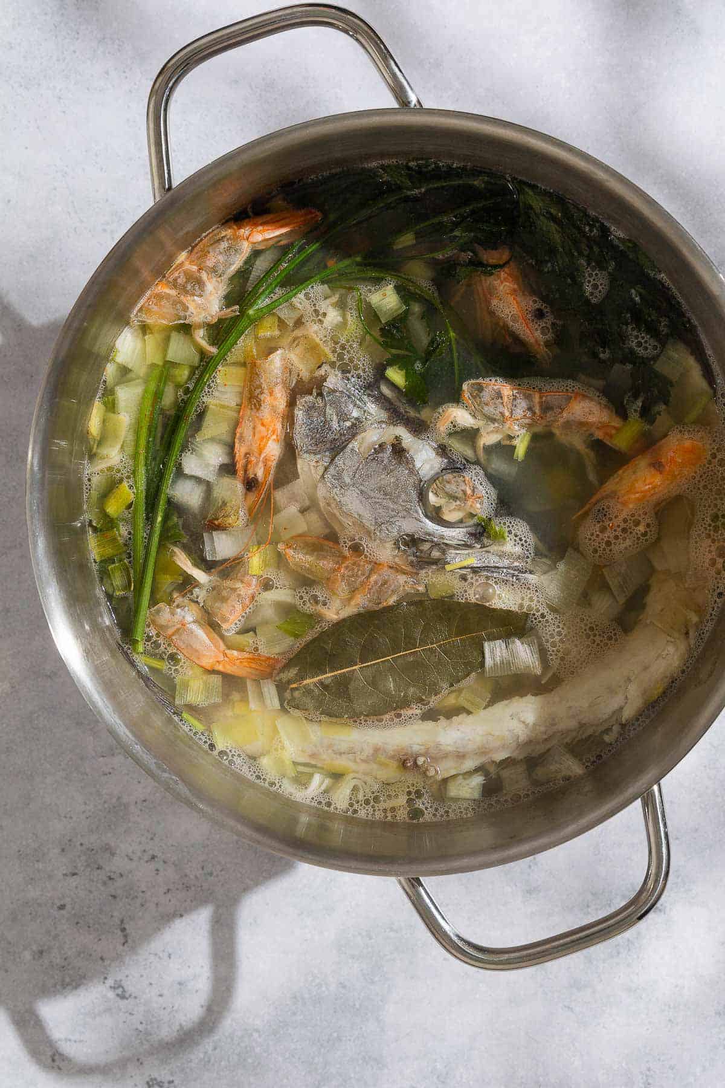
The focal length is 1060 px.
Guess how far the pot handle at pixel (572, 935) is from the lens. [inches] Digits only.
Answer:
13.6
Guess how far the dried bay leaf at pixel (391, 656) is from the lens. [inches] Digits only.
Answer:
14.2
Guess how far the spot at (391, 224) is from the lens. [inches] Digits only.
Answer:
14.3
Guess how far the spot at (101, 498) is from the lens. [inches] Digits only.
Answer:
14.5
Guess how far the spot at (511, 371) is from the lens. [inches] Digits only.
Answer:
14.3
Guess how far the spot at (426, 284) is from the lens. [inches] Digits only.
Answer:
14.3
